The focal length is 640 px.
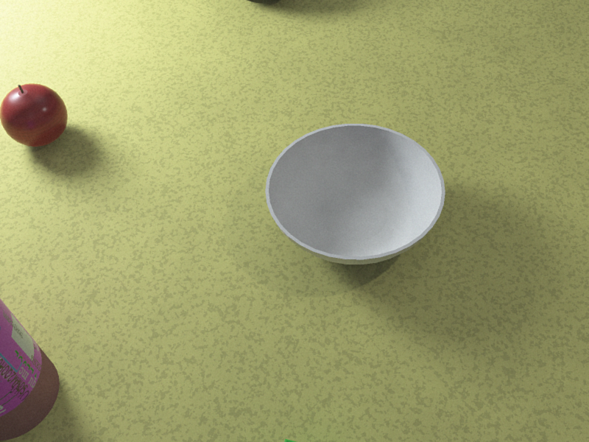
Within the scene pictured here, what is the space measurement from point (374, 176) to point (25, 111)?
1.180 feet

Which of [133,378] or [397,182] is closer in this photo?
[133,378]

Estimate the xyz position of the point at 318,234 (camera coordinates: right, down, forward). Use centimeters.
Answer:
(2.2, 1.3, 59.8)

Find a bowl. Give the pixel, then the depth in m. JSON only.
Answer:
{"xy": [355, 193], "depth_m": 0.627}

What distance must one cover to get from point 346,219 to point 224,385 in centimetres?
19.5

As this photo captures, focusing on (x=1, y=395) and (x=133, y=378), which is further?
(x=133, y=378)

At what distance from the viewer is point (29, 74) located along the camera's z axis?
77.5 centimetres

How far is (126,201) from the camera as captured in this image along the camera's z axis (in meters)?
0.642

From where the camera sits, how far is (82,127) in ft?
2.334

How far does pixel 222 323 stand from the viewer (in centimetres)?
55.1

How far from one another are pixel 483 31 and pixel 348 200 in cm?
31.6

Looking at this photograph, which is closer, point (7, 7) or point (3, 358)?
point (3, 358)

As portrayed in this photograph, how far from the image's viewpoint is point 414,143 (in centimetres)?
60.7

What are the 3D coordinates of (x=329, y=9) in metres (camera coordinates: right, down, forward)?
(0.045, -0.272, 0.822)

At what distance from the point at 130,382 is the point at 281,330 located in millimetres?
131

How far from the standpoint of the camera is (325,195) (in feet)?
2.056

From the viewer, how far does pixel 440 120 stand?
0.688 metres

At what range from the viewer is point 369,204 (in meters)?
0.617
